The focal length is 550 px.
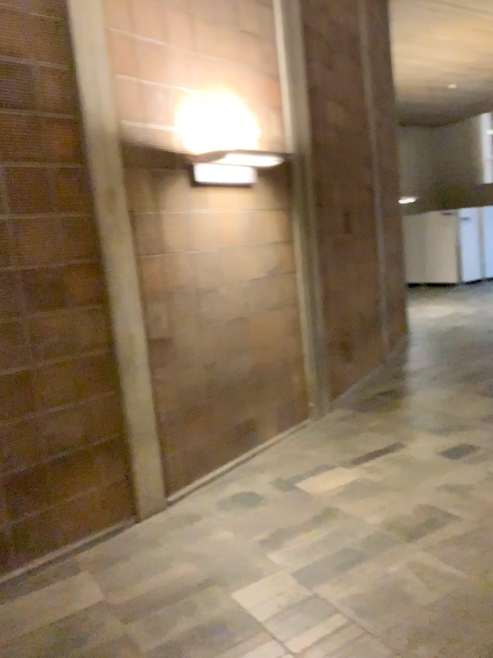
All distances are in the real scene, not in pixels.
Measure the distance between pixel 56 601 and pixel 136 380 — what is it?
1.21 metres

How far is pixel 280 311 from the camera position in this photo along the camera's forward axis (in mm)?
4422

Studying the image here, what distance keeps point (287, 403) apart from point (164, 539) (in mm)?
1772

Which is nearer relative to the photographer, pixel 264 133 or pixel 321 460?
pixel 321 460

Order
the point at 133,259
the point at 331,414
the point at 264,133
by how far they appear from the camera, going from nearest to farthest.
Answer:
the point at 133,259
the point at 264,133
the point at 331,414

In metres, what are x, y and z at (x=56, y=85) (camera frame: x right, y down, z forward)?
(-0.99, -1.26, 2.88)

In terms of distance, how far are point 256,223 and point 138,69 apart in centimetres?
137

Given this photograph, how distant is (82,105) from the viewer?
9.78ft

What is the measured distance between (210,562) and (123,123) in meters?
2.44

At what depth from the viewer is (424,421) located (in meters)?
4.47

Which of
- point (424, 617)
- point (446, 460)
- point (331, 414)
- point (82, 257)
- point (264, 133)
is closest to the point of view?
point (424, 617)

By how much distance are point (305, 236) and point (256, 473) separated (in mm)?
2022

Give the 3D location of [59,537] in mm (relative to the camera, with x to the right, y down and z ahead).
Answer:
(-1013, 1129, 2975)

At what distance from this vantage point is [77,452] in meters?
3.04

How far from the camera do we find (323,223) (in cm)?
491

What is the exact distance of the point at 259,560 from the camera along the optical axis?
2.75 meters

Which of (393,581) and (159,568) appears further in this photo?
(159,568)

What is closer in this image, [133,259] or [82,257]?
[82,257]

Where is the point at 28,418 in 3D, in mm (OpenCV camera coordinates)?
(-1120, 469, 2826)

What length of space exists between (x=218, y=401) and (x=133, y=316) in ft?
3.26

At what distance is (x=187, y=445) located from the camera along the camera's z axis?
365cm

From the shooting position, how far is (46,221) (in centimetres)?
286

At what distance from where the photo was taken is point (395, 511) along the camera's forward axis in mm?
3092
